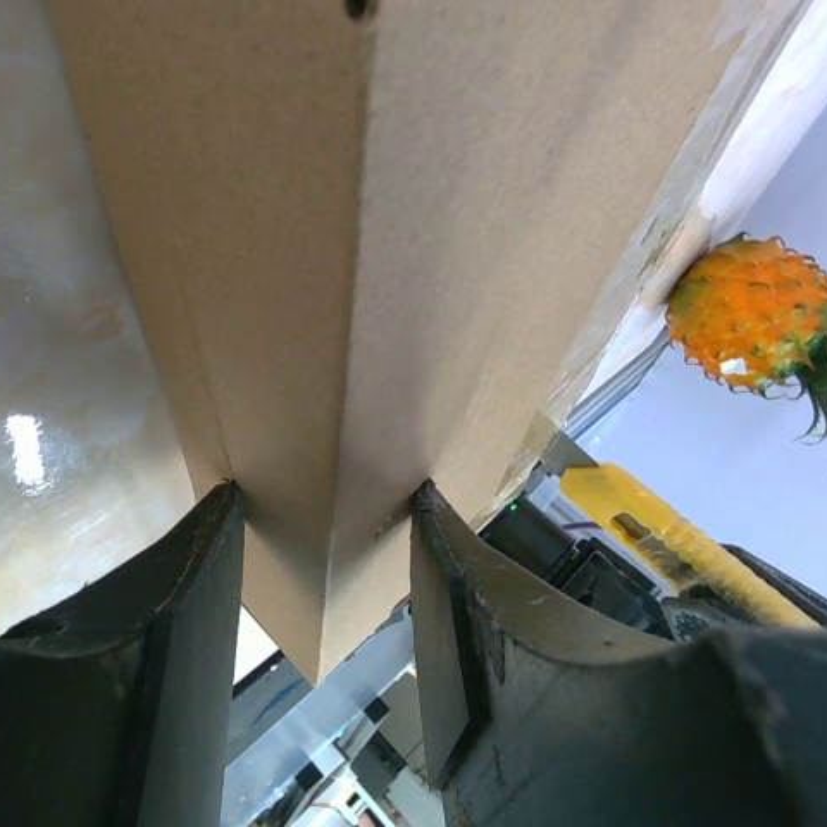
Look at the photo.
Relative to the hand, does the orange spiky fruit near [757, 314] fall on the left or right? right
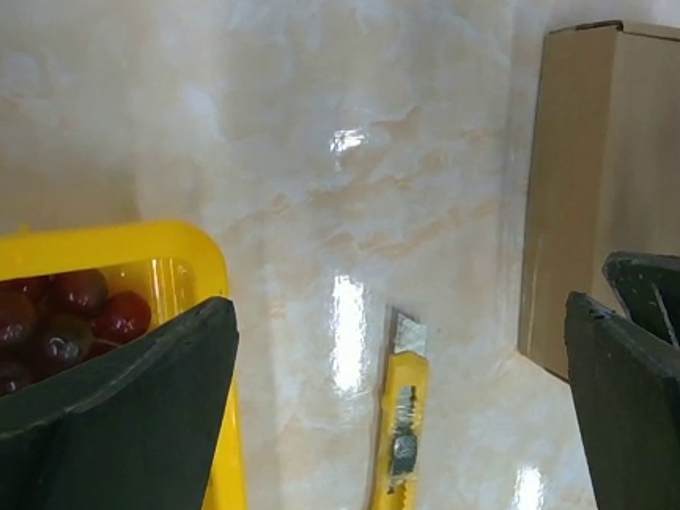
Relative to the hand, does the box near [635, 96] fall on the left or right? right
